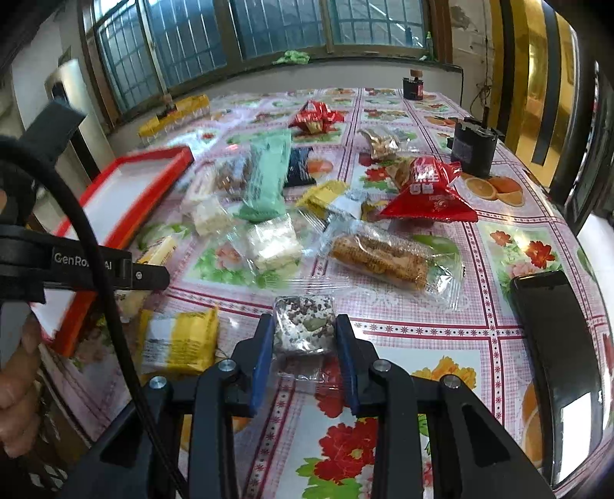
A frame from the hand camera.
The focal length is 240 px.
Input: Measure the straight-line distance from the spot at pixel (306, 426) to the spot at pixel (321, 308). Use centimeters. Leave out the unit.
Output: 6.3
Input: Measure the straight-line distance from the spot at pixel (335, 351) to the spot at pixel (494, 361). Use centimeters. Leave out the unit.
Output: 9.8
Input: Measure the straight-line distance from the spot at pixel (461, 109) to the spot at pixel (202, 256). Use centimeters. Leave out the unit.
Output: 61.0
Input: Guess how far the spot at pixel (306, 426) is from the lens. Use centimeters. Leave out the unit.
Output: 9.5
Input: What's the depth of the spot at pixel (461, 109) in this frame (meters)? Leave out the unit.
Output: 0.381
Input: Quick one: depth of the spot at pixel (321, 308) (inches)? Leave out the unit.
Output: 4.9
